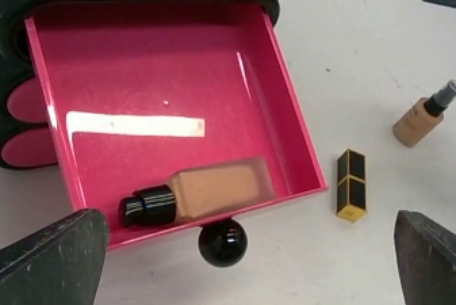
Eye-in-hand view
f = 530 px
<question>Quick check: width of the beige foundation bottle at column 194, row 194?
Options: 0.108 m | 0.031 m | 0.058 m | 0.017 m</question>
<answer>0.031 m</answer>
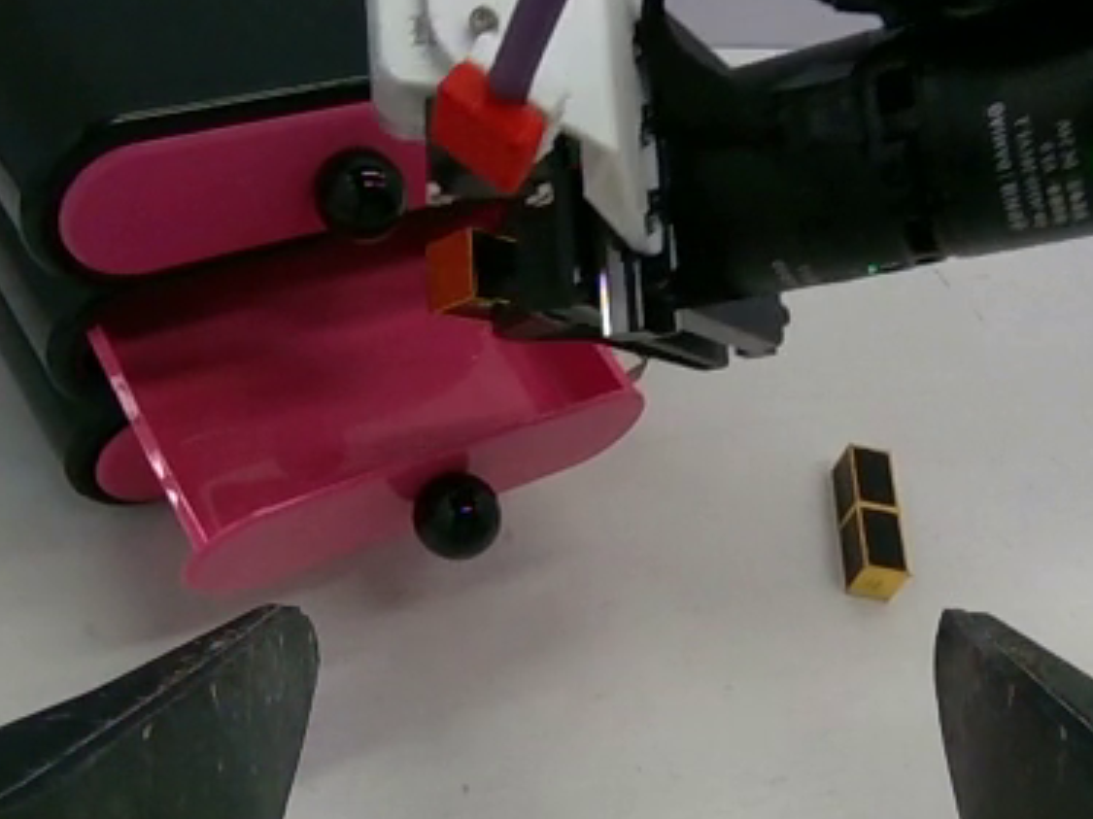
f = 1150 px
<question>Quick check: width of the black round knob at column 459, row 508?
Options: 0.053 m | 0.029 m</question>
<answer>0.029 m</answer>
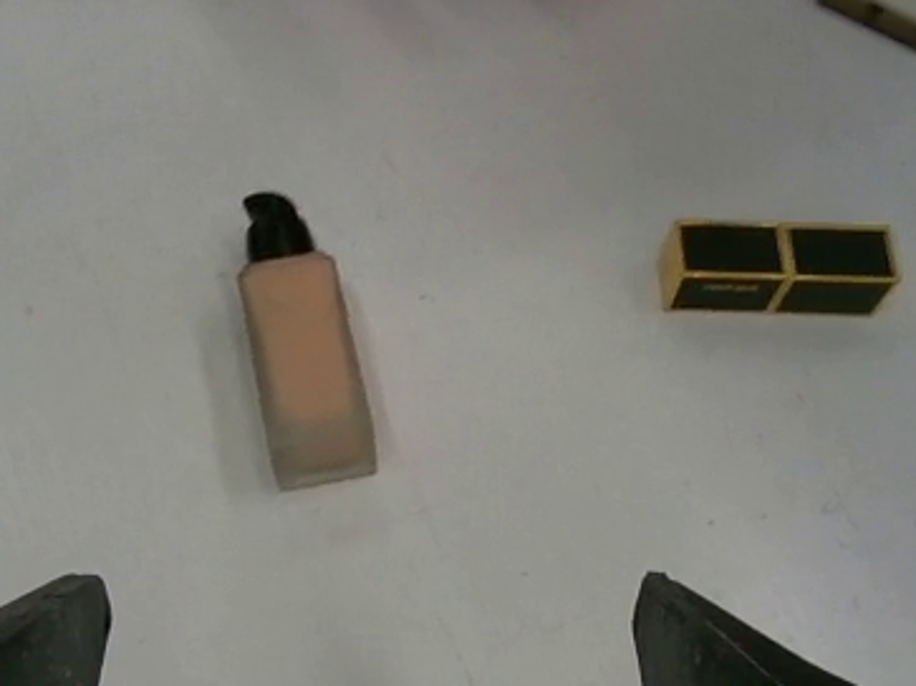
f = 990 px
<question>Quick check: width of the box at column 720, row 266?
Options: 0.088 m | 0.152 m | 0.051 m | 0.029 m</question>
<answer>0.029 m</answer>
